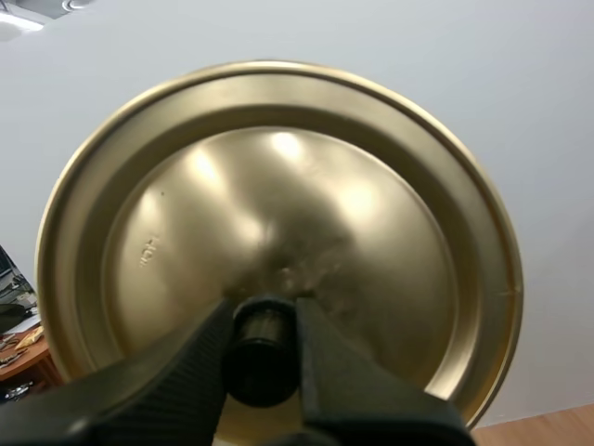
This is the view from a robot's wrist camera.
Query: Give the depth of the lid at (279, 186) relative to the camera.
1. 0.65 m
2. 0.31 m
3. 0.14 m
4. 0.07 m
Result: 3
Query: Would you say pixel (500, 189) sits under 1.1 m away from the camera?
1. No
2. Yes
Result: 2
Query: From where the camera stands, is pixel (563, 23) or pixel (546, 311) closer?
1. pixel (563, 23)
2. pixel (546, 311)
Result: 1
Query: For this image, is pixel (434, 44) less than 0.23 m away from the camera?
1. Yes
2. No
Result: 2
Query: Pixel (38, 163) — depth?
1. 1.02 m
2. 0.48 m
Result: 2
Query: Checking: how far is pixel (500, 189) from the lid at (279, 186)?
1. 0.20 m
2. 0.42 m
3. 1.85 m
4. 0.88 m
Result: 2
